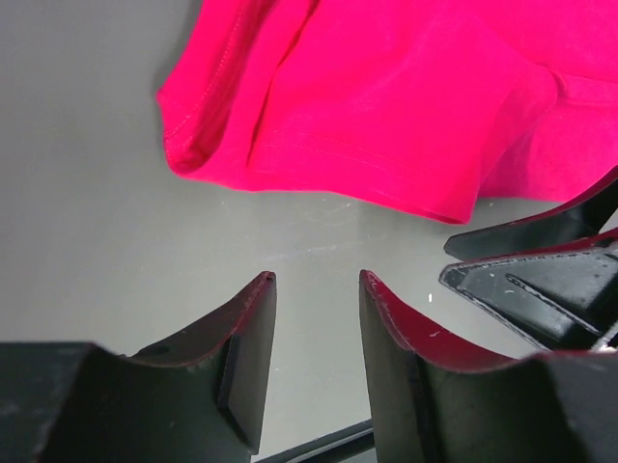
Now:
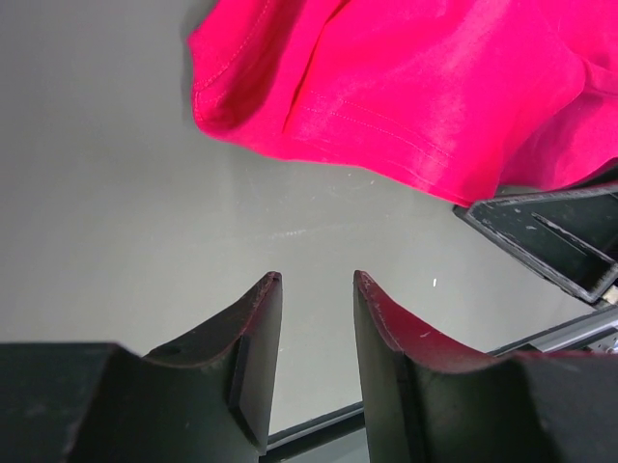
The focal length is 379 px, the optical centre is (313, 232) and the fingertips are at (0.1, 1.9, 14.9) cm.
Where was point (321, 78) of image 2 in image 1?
[277, 117]
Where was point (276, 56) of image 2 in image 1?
[232, 102]
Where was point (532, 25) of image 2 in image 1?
[488, 46]
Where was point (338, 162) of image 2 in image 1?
[308, 189]
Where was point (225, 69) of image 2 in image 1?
[189, 118]
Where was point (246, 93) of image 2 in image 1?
[212, 137]
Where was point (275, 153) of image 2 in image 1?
[244, 186]
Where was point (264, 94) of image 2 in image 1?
[223, 135]
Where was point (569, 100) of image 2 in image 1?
[543, 113]
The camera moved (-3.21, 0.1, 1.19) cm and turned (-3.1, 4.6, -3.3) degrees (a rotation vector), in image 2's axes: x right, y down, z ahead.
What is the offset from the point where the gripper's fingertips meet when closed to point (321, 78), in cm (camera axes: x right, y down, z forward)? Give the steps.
Same point in image 1: (277, 117)
Lens distortion: small
Corrected for the turn = (277, 117) rotated by (3.1, -4.6, 3.3) degrees = (253, 90)
Disparity in x = 253 - 321 = -68 px
Pixels from centre = 253 - 313 = -60 px
Depth = (focal length × move right - pixels from centre × move ahead) / disparity = (379 × (-3.21) - (-60) × 1.19) / (-68) = (-1216.59 - (-71.4)) / (-68) = -1145.19 / (-68) = 16.8 cm
Right of the camera = (x - centre x) × depth / focal length = (321 - 313) × 16.8 / 379 = 0.4 cm
Down from the camera = (y - centre y) × depth / focal length = (78 - 232) × 16.8 / 379 = -6.8 cm
Offset = (right, down, depth) - fingertips = (0.4, -6.8, 16.8) - (0.1, 1.9, 14.9) = (0.3, -8.7, 1.9) cm
Between the fingers? no
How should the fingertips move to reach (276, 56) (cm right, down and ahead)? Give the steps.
Same point in image 1: (232, 102)
Lens distortion: small
Corrected for the turn = (232, 102) rotated by (3.1, -4.6, 3.3) degrees = (206, 70)
Disparity in x = 206 - 276 = -70 px
Pixels from centre = 206 - 313 = -107 px
Depth = (focal length × move right - pixels from centre × move ahead) / disparity = (379 × (-3.21) - (-107) × 1.19) / (-70) = (-1216.59 - (-127.33)) / (-70) = -1089.26 / (-70) = 15.6 cm
Right of the camera = (x - centre x) × depth / focal length = (276 - 313) × 15.6 / 379 = -1.5 cm
Down from the camera = (y - centre y) × depth / focal length = (56 - 232) × 15.6 / 379 = -7.2 cm
Offset = (right, down, depth) - fingertips = (-1.5, -7.2, 15.6) - (0.1, 1.9, 14.9) = (-1.6, -9.1, 0.7) cm
Between the fingers? no
